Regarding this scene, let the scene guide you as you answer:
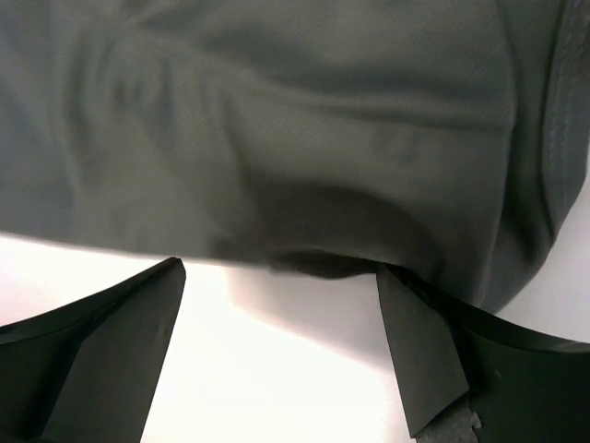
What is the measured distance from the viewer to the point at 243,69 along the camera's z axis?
0.129m

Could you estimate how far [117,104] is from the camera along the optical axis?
163 mm

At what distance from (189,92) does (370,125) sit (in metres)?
0.074

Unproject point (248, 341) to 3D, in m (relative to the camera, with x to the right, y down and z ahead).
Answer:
(-0.027, 0.067, 0.211)

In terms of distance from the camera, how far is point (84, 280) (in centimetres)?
24.6

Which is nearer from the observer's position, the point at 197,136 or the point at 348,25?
the point at 348,25

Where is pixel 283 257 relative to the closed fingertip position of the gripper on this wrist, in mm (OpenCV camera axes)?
(1, -3, 13)

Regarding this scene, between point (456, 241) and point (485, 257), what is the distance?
0.011 meters

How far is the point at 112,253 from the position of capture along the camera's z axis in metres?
0.218

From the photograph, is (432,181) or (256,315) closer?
(432,181)

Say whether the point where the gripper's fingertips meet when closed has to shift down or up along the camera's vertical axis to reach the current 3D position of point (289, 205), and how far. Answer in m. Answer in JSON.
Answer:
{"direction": "up", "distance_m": 0.025}

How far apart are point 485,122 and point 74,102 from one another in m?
0.178

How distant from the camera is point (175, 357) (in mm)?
251

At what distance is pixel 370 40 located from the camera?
108mm

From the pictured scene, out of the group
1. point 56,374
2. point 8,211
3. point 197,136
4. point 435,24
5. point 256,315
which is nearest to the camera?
point 56,374

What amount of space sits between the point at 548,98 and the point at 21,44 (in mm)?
216

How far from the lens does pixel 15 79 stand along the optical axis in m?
0.180

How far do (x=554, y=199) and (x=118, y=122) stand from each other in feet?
0.580

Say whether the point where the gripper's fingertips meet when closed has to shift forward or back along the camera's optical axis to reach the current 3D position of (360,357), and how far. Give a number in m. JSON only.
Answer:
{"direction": "forward", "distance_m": 0.032}

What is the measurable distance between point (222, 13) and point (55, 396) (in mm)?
123

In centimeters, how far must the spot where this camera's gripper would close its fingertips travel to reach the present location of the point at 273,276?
2.9

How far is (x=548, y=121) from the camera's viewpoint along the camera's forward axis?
0.101m

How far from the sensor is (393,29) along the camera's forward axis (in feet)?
0.344

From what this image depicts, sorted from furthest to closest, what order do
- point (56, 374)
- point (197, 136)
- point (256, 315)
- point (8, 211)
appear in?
1. point (8, 211)
2. point (256, 315)
3. point (197, 136)
4. point (56, 374)

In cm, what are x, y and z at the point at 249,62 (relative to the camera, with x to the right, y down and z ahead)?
(-1.6, -5.8, 12.8)

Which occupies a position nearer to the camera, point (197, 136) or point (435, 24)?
point (435, 24)

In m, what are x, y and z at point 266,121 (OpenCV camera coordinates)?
(-0.010, -0.038, 0.131)
